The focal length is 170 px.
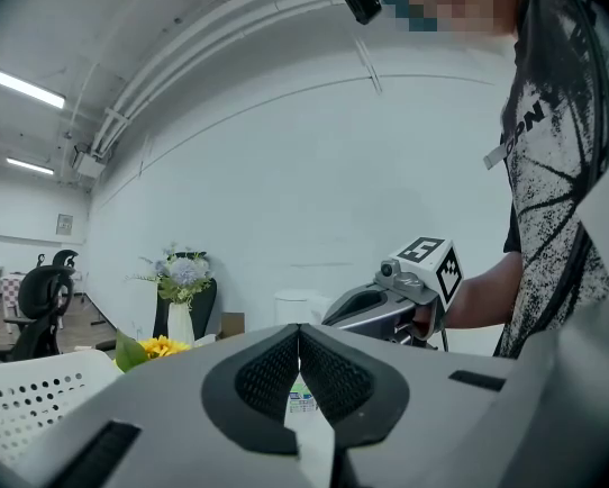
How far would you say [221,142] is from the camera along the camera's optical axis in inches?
41.50

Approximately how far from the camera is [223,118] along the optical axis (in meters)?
1.084

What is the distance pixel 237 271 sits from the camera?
0.924 m

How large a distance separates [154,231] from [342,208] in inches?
63.84

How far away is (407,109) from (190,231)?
1.565 metres

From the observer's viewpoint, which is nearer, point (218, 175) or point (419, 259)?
point (419, 259)

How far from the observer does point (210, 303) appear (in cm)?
78.2

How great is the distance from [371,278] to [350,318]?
0.596 m

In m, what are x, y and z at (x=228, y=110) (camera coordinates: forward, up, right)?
(1.076, 1.069, -0.598)

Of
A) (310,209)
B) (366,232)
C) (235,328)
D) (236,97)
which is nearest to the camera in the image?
(235,328)

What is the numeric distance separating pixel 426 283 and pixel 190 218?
4.433 feet

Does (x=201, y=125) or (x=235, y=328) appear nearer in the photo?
(x=235, y=328)

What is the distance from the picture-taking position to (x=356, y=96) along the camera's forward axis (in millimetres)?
786

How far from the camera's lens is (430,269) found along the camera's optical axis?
6.42 inches

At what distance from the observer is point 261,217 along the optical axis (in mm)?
902

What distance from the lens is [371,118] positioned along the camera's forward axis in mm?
757

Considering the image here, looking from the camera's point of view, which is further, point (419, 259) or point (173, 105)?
point (173, 105)

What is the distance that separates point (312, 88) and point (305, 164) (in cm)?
59.5

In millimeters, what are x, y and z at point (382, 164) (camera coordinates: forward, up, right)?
(733, 378, 376)

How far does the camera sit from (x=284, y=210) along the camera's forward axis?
862 millimetres

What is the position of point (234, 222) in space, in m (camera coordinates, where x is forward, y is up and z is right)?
(0.955, 0.130, -0.416)

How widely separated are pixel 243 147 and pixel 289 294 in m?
1.013

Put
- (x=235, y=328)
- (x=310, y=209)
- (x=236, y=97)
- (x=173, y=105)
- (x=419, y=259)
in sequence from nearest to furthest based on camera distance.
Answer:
1. (x=419, y=259)
2. (x=235, y=328)
3. (x=310, y=209)
4. (x=236, y=97)
5. (x=173, y=105)
